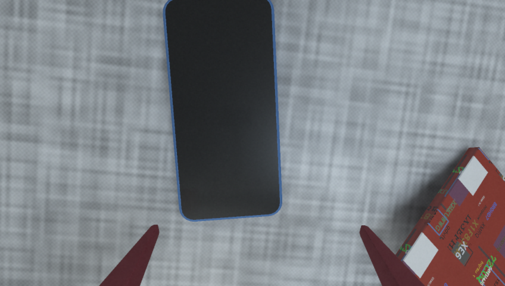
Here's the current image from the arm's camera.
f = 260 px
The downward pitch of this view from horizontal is 84°.
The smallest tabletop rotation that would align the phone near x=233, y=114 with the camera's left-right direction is 87°.
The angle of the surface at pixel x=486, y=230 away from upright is 75°.
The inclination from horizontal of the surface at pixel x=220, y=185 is 0°.
